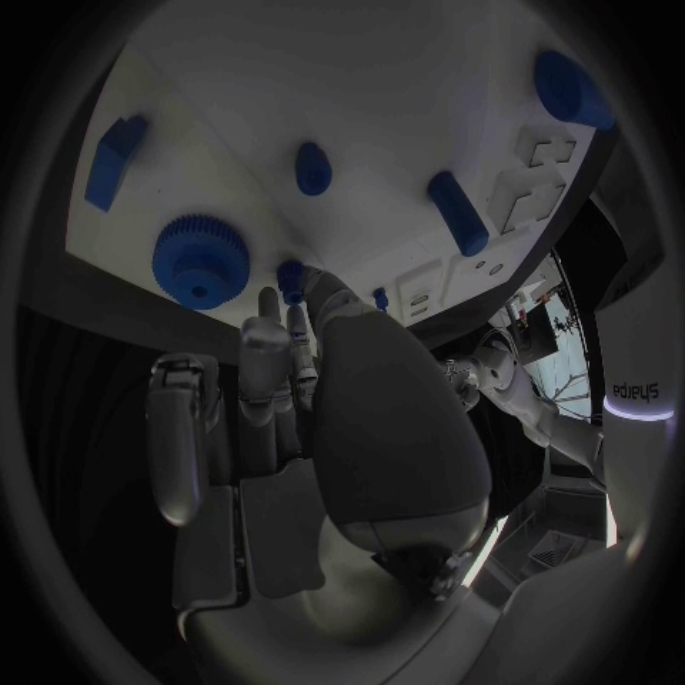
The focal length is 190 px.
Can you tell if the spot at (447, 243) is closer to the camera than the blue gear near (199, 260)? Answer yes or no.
No
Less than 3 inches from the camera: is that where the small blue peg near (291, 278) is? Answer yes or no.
No
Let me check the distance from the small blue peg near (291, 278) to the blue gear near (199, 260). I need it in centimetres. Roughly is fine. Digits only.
6
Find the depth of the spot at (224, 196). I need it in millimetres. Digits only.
76
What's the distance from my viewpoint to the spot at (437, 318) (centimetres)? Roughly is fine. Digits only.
35
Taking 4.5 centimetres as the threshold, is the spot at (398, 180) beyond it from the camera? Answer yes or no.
Yes
